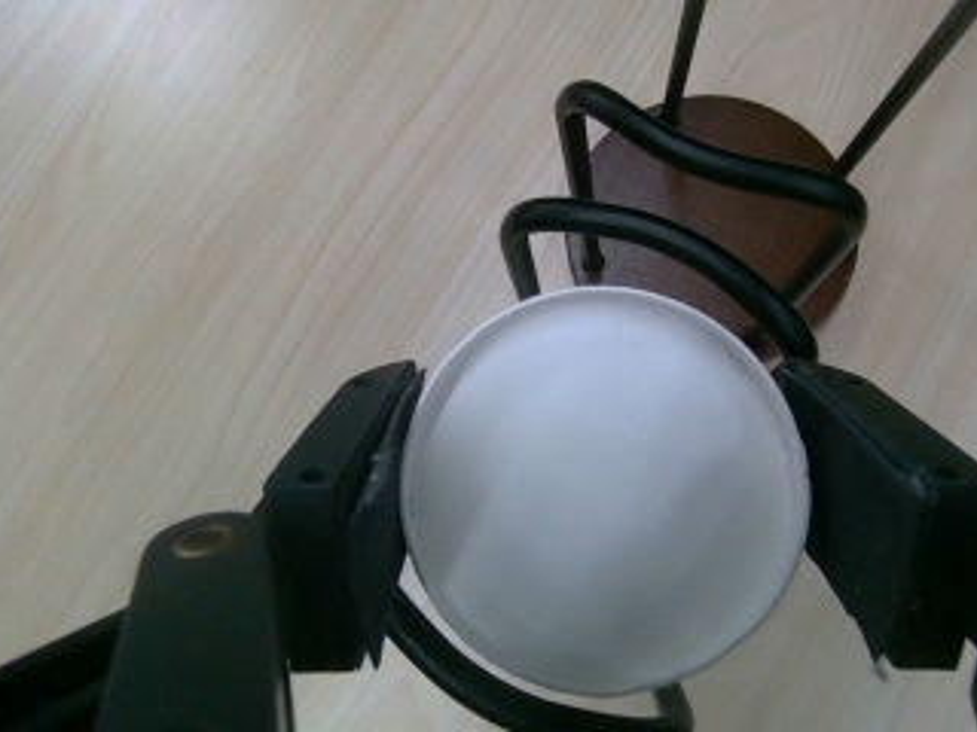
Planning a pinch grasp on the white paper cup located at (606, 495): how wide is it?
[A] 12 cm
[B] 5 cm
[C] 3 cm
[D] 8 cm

B

